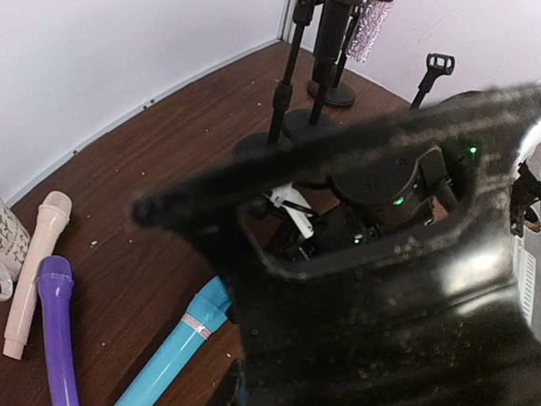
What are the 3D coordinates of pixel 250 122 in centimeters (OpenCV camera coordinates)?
(-3.9, -15.3, 58.0)

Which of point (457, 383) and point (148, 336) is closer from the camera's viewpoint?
point (457, 383)

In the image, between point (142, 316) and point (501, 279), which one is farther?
point (142, 316)

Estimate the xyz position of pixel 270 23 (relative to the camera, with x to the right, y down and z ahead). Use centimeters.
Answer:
(-0.5, -51.4, 79.3)

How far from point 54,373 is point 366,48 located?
604mm

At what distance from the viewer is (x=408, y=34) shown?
68.2cm

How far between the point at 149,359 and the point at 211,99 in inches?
19.50

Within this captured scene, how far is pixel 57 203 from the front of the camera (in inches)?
14.37

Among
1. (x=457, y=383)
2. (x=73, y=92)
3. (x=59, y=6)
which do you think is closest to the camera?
(x=457, y=383)

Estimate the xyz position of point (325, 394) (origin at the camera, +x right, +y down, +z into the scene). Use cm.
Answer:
(1.2, 4.4, 6.1)

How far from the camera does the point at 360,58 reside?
0.449 metres

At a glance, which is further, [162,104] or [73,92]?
[162,104]

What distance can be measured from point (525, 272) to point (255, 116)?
0.624 meters

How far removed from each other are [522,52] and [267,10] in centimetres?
67.1

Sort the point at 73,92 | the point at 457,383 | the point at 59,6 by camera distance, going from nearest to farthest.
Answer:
the point at 457,383, the point at 59,6, the point at 73,92

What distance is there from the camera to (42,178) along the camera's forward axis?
44.3cm

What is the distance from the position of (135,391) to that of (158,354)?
4.9 centimetres

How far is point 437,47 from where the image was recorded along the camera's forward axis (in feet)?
2.146

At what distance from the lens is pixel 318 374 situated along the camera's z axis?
2.45 inches

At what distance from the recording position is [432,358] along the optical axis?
58 millimetres

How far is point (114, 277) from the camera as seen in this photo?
1.188 ft

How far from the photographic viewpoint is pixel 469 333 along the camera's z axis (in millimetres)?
58

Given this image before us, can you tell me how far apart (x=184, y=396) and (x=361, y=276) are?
1.071ft
